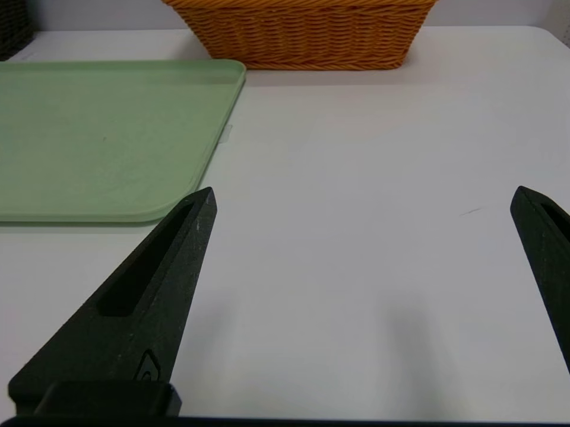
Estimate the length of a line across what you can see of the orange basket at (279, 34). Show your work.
True size ≈ 23.8 cm
Edge pixels: (196, 34), (415, 34)
Apparent size = 415 - 196 = 219 px
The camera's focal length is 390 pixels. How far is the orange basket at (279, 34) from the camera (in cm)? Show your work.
Depth = focal length * true size / apparent size = 390 * 23.8 / 219 = 42.4 cm
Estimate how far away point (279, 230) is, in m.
0.253
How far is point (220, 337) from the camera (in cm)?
19.6
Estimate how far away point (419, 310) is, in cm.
20.7
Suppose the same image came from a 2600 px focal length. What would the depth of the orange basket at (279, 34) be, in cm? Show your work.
Depth = focal length * true size / apparent size = 2600 * 23.8 / 219 = 282.6 cm
